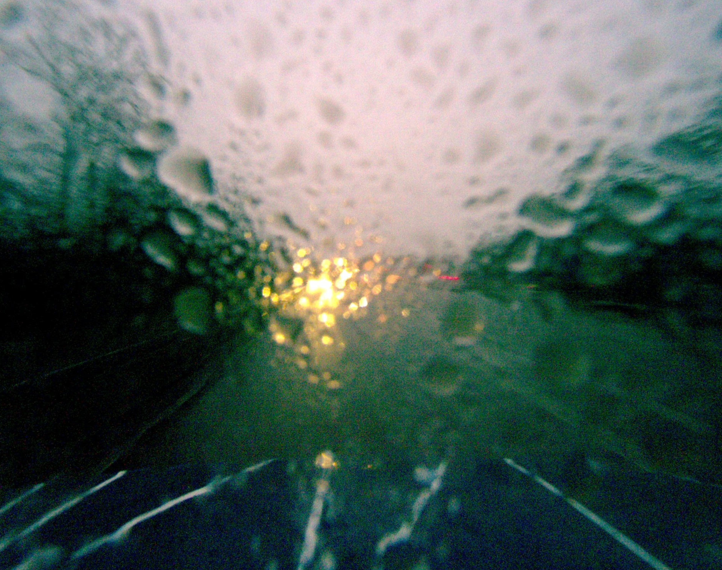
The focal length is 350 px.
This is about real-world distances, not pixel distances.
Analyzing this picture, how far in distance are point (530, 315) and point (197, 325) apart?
13538 millimetres

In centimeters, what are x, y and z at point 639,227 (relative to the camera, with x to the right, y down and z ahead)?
(3196, -671, 4377)

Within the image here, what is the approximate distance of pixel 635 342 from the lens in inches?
362

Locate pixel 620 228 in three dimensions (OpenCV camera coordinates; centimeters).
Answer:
(3081, -675, 4500)

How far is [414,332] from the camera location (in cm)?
1032

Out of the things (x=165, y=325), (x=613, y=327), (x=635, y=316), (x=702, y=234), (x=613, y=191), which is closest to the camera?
(x=613, y=327)

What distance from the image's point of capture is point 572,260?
35.9m

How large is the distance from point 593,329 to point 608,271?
2590cm

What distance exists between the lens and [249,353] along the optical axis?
25.5ft

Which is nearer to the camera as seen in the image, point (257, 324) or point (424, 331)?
point (424, 331)

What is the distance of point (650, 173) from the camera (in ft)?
162

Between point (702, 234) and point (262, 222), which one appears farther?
point (262, 222)

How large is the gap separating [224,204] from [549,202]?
59.9m

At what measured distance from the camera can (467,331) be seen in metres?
10.5

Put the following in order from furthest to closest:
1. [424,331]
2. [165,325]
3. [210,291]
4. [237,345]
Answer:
[210,291] → [165,325] → [424,331] → [237,345]

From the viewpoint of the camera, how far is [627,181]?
47.9 meters

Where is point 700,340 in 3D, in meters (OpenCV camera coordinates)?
(4.51, 0.74, 5.14)

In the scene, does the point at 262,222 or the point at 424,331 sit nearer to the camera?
the point at 424,331

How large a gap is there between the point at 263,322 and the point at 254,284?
29.8 m

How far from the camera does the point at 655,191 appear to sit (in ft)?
166

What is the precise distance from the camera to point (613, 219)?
43.7 m

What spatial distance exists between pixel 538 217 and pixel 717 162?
3919 cm

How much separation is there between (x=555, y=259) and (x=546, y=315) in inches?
1061
